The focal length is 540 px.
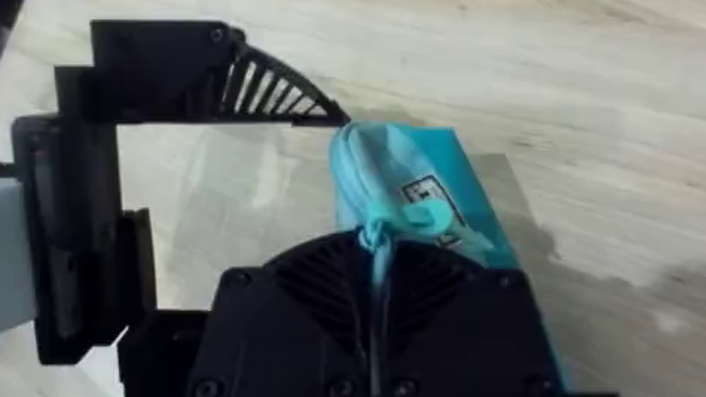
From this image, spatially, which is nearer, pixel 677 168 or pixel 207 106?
pixel 207 106

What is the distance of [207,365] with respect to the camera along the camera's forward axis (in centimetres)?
12.7

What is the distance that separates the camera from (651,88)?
0.928 ft

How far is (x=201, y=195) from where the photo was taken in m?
0.437

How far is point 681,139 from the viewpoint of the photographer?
271 mm

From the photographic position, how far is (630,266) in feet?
0.888

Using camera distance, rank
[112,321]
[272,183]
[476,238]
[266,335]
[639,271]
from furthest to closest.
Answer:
1. [272,183]
2. [639,271]
3. [112,321]
4. [476,238]
5. [266,335]

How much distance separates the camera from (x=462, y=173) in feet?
0.746

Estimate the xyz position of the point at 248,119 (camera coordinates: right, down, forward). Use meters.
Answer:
(-0.045, -0.034, 0.237)

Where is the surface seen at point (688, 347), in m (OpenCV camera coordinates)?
(0.158, 0.070, 0.251)

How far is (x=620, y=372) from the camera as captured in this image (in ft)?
0.865

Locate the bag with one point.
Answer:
(399, 180)

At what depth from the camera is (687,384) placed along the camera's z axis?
0.249m

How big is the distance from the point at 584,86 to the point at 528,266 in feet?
0.347

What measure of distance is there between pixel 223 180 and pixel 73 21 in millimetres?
312

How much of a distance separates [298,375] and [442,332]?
0.118 feet

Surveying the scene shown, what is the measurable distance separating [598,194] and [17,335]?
0.522m

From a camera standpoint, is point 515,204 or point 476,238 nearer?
point 476,238
